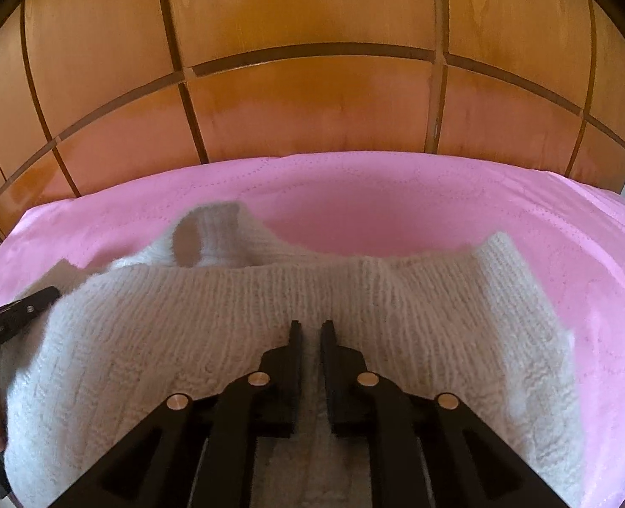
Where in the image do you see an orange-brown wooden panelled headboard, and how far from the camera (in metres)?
[308, 101], 0.361 metres

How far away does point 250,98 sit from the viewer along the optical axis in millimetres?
355

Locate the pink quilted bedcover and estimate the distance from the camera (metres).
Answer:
[393, 203], 0.279 metres

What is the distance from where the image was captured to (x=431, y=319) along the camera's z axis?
0.117 metres

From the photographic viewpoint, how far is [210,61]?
30.4cm

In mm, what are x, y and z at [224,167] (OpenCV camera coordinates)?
(-134, -133, 376)

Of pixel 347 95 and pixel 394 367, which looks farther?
pixel 347 95

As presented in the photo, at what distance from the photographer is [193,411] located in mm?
64

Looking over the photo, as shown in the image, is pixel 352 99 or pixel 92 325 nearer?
pixel 92 325

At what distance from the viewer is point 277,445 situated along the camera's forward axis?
0.083m

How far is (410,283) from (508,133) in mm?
449

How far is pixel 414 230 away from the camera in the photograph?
0.245 metres

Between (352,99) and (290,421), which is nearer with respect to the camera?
(290,421)

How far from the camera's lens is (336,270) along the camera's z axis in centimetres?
14.4

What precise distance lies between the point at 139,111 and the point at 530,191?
667mm

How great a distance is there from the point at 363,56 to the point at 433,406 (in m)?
0.415

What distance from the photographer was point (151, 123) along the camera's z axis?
367 mm

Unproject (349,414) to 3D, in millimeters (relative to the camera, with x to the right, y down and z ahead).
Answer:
(11, 47, 67)

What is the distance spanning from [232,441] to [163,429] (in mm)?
21
